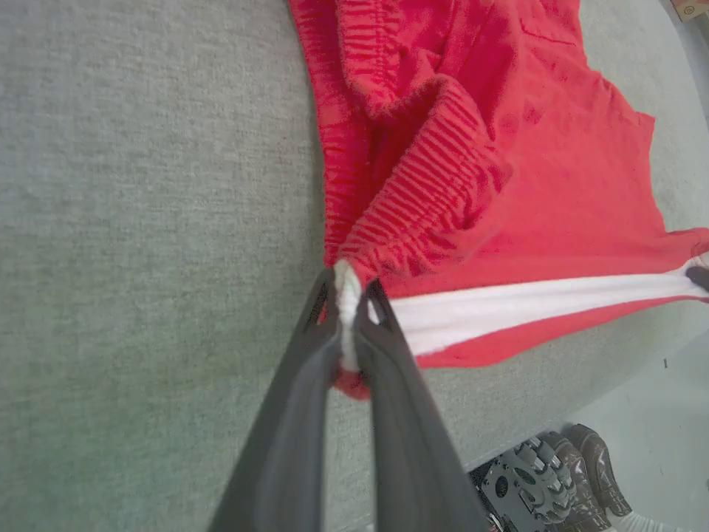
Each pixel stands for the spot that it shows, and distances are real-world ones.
The straight-line distance between the spot at pixel [97, 315] and the spot at pixel [66, 332] is 0.8 centimetres.
Checking the spot at pixel [97, 315] against the spot at pixel [314, 32], the farther from the camera turns out to be the spot at pixel [314, 32].
A straight line from the spot at pixel [314, 32] to the spot at pixel [523, 374] would be 19.7 centimetres long.
The 3D distance between the spot at pixel [296, 140] and the spot at pixel [171, 41] comes to 5.1 centimetres.
The distance between the lens and the spot at pixel [171, 41] is 11.0 centimetres.
The range from the camera to the spot at pixel [66, 332] is 9.4 centimetres.
